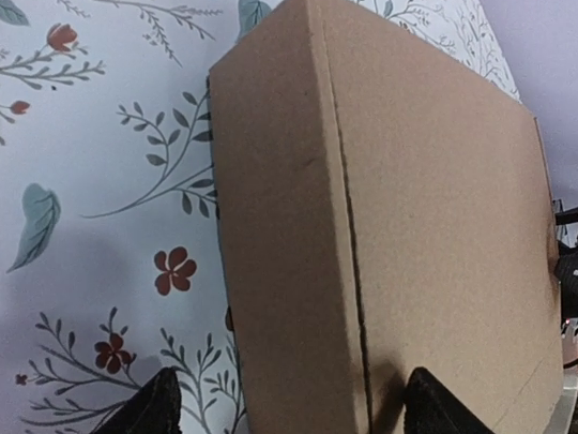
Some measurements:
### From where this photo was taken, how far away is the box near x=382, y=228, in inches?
~3.8 in

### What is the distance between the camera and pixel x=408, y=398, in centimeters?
~9.1 cm

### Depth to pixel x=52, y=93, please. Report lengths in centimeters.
~10.0 cm

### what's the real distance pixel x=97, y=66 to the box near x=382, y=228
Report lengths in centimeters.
~11.0 cm

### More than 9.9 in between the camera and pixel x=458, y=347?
no

